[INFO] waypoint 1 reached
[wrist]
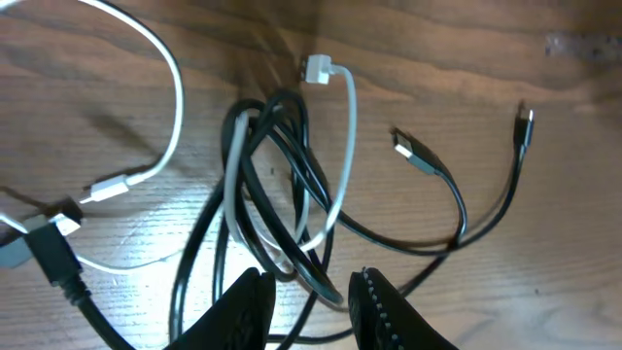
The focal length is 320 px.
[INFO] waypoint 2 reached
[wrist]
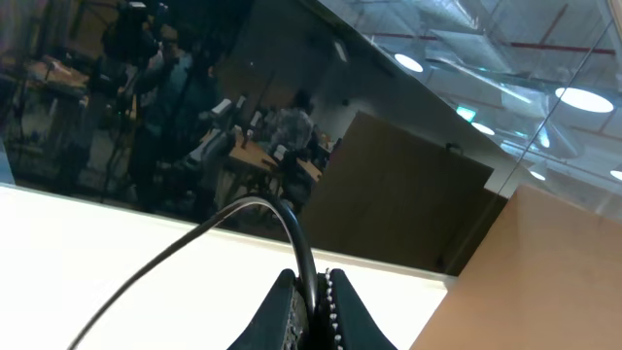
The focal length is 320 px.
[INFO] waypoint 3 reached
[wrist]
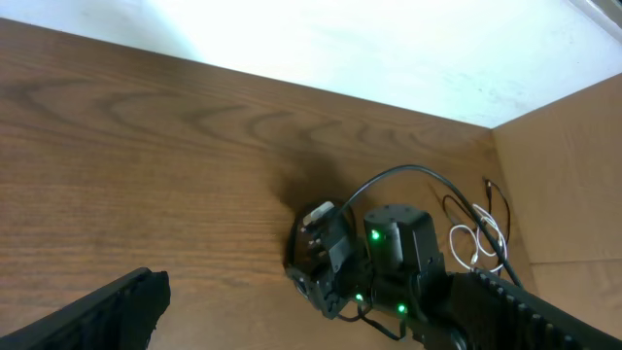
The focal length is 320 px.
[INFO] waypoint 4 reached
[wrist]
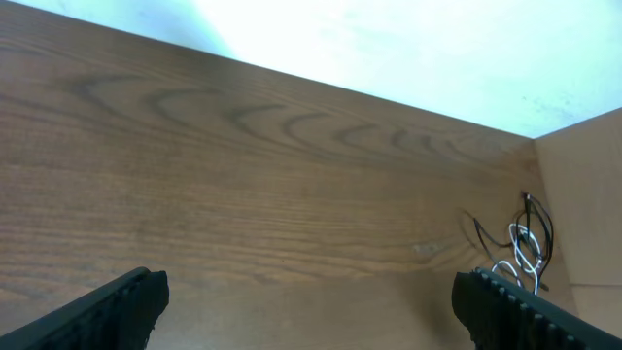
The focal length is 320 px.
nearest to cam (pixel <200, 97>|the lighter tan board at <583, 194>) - pixel <200, 97>
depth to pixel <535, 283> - 29.4 inches
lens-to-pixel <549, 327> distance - 2.5 inches
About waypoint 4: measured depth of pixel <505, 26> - 19.0 inches
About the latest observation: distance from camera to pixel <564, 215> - 33.4 inches
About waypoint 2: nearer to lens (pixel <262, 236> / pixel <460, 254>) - pixel <262, 236>
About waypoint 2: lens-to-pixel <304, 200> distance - 26.6 inches
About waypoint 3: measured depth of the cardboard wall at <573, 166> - 31.5 inches
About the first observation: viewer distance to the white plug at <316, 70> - 6.9 inches
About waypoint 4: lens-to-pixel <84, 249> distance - 14.2 inches
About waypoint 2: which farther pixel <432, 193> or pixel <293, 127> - pixel <432, 193>
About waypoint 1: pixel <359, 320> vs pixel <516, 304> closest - pixel <359, 320>
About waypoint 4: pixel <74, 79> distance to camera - 15.9 inches
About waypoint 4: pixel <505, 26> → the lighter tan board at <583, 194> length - 23.5 inches
